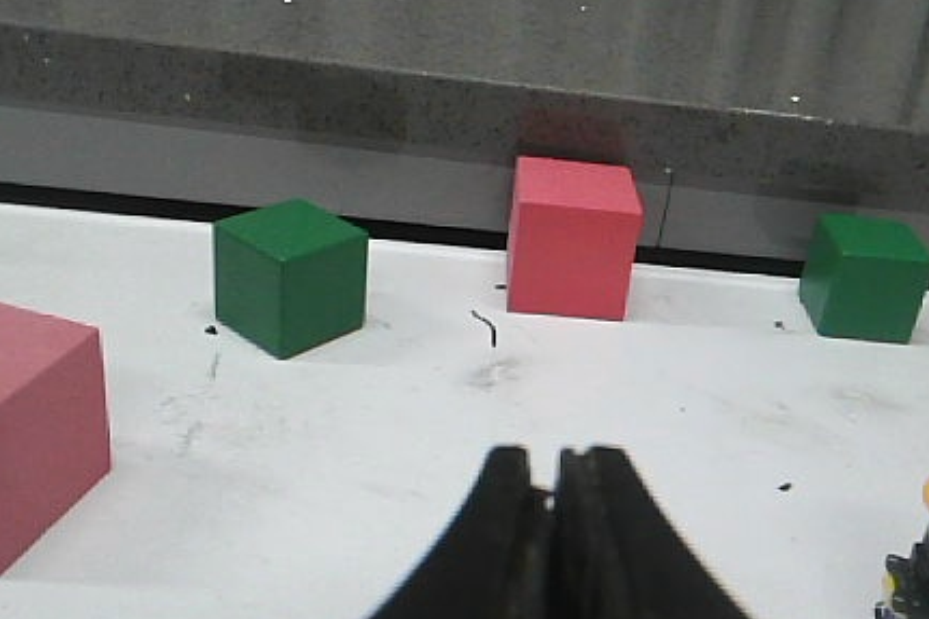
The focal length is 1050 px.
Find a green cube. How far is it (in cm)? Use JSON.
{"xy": [287, 259], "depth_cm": 44.0}
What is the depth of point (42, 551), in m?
0.34
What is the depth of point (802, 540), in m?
0.40
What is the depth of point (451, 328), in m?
0.50
